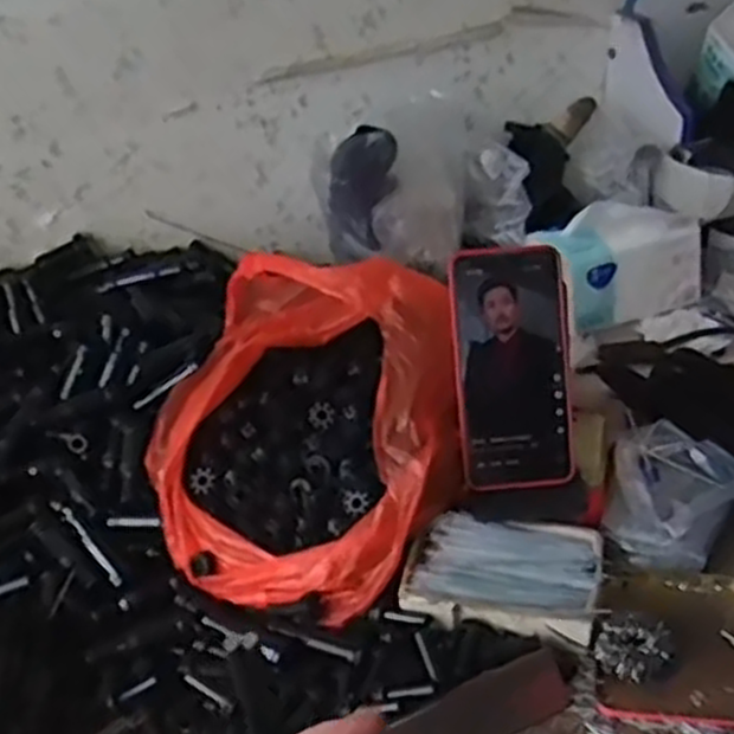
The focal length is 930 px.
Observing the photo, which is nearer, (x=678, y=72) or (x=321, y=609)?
(x=321, y=609)

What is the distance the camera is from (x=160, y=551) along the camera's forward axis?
66.1cm

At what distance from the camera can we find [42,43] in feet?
2.582

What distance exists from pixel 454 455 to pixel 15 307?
40.1 cm

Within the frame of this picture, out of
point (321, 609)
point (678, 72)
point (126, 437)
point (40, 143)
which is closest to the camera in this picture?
point (321, 609)

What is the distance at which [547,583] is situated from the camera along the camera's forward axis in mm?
597

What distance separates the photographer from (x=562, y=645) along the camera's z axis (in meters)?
0.568

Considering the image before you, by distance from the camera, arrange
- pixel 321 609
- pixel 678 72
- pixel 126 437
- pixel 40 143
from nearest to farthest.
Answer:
pixel 321 609, pixel 126 437, pixel 40 143, pixel 678 72

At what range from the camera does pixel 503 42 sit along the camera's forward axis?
3.099 feet

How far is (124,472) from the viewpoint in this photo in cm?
68.6

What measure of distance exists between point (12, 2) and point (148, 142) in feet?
0.482

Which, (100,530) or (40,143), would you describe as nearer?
(100,530)

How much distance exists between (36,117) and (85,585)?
40.4 centimetres

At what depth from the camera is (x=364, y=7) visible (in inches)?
34.32

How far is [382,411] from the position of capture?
630 mm

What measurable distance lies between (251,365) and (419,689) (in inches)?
10.83

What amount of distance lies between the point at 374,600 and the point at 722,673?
0.224 m

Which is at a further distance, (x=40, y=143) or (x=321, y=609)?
(x=40, y=143)

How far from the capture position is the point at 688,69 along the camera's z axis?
99.5cm

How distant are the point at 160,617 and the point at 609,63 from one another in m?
0.729

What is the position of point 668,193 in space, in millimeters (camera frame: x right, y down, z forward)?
(306, -174, 930)

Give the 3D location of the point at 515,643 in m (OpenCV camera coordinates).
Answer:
(0.093, 0.173, 0.567)

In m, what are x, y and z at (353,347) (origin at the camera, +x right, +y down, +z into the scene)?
(-0.009, -0.014, 0.735)
